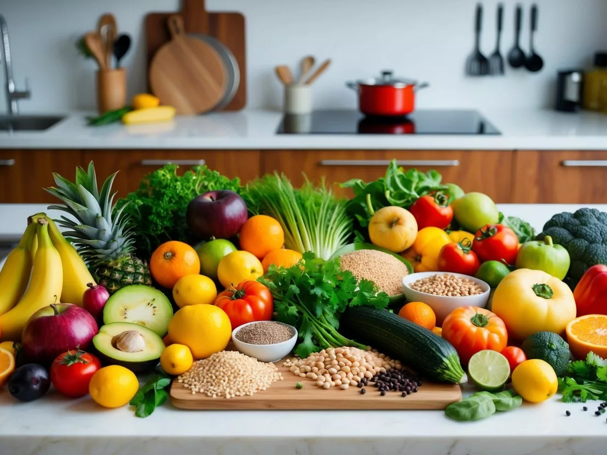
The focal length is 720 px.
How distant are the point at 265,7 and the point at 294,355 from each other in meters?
2.79

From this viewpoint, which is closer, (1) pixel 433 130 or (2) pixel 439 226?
(2) pixel 439 226

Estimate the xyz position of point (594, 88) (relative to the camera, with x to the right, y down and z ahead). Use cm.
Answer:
(153, -73, 376)

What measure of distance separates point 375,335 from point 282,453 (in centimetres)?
32

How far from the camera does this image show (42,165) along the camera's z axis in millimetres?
3216

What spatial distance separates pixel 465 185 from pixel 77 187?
6.82 ft

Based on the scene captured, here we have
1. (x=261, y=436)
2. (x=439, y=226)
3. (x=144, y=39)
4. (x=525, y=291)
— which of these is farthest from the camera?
(x=144, y=39)

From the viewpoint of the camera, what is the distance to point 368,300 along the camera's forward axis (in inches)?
56.1

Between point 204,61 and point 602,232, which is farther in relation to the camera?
point 204,61

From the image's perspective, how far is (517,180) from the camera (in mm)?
3210

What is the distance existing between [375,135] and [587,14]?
1496 millimetres

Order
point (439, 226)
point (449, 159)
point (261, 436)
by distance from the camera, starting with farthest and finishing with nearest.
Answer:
point (449, 159) → point (439, 226) → point (261, 436)

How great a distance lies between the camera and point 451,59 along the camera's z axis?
12.6 feet

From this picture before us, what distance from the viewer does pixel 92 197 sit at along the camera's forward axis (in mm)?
1522

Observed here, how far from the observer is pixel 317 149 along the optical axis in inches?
125

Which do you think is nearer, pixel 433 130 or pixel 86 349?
pixel 86 349

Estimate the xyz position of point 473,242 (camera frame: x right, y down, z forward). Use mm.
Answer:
(401, 35, 1683)

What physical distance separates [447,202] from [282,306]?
2.16ft

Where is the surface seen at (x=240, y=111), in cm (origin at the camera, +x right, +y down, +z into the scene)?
(-34, -62, 386)

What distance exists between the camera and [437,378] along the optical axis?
125cm

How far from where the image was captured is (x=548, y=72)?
12.7 feet

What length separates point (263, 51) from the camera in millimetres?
3846

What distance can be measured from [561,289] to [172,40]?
284 centimetres
